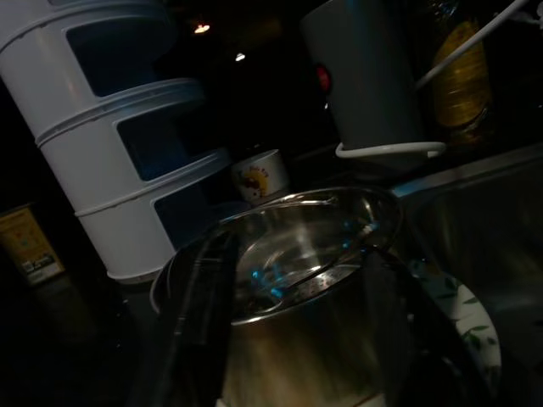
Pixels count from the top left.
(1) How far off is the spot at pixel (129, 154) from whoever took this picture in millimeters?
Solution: 411
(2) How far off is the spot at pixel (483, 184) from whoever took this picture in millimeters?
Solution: 458
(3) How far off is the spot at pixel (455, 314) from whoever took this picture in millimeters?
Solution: 184
